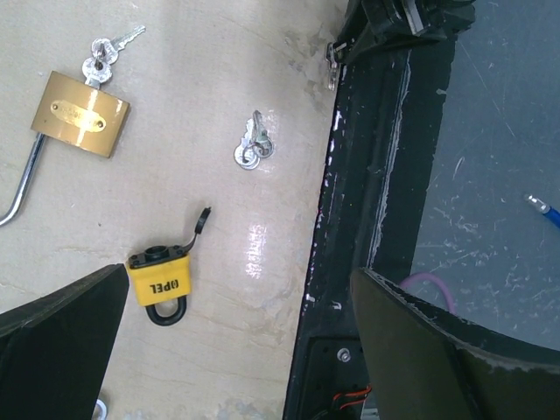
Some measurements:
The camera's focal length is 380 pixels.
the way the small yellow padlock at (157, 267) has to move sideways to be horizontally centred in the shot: right.
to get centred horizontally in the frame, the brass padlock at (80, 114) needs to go right.
